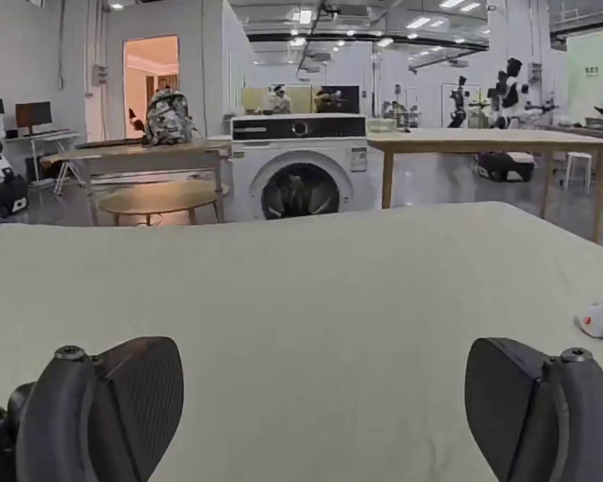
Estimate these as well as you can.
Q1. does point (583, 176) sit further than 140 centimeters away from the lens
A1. yes

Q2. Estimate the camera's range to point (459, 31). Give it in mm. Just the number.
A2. 6789

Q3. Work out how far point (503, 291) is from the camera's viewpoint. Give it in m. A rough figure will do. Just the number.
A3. 0.56

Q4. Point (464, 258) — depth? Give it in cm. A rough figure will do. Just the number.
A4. 70

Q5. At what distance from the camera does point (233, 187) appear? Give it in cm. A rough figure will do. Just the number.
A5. 148

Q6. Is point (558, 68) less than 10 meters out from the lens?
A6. yes

